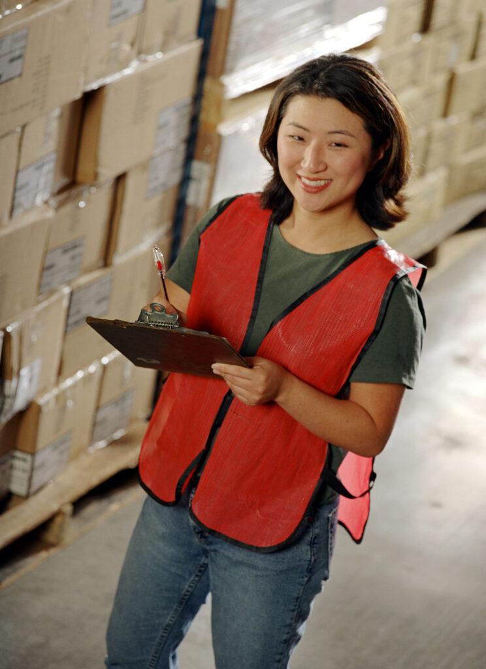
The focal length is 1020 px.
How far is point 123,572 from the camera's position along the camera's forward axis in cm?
224

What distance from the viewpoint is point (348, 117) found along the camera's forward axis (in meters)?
1.87

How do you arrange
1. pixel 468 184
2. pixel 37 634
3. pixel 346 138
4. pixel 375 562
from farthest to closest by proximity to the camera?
pixel 468 184, pixel 375 562, pixel 37 634, pixel 346 138

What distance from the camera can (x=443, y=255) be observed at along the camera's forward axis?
673 cm

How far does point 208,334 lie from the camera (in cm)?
180

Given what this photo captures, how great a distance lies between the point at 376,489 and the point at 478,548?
0.49 metres

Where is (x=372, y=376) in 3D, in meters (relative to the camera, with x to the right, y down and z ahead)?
(0.24, 0.08, 1.91)

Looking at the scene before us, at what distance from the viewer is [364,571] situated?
3701 mm

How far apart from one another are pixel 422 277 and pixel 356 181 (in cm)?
25

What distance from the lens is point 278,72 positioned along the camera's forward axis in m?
4.07

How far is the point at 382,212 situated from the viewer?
203 centimetres

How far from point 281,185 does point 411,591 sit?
203 cm

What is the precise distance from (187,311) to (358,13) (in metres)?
2.95

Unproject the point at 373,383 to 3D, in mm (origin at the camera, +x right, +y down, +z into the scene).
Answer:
(246, 91, 1913)

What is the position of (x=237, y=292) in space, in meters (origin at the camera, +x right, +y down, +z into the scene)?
(-0.01, -0.08, 2.04)

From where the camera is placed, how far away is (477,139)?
21.9ft

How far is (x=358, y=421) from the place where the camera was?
1926 mm

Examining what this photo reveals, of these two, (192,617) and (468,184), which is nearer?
(192,617)

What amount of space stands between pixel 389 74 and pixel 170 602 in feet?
11.8

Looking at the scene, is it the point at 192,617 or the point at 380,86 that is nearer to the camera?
the point at 380,86

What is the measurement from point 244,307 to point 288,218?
0.20 meters

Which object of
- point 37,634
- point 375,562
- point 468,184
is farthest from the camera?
point 468,184

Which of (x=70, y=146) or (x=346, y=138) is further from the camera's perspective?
(x=70, y=146)
